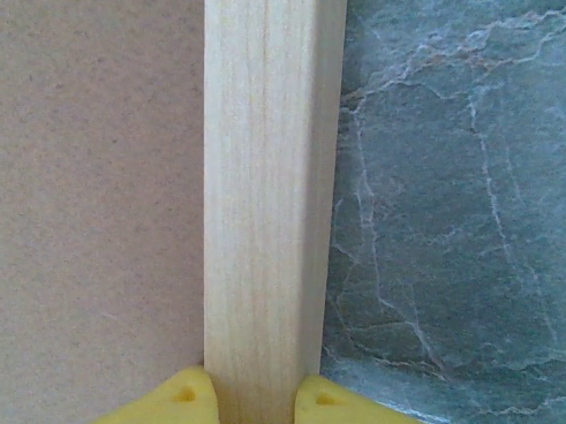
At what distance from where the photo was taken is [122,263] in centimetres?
11.9

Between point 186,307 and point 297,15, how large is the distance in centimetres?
7.4

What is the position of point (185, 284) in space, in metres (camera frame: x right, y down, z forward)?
(-0.025, 0.018, 0.114)

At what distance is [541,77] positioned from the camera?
0.270ft

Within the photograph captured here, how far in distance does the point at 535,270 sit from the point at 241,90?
0.066 meters

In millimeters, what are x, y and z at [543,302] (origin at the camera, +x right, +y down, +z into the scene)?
(51, 18, 89)

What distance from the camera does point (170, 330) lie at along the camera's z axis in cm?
11.8

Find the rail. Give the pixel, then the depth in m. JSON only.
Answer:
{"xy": [262, 187], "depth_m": 0.082}

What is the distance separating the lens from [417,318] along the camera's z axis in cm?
9.7

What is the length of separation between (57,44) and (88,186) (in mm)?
37

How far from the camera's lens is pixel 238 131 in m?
0.082

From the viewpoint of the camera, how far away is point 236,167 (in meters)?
0.083

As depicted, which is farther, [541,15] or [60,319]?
[60,319]

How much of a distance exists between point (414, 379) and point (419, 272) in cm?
2.5

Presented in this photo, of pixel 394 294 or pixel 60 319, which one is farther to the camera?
pixel 60 319

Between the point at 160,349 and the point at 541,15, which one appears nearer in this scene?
the point at 541,15

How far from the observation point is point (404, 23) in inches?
3.42

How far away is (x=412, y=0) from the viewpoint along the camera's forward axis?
0.086 meters
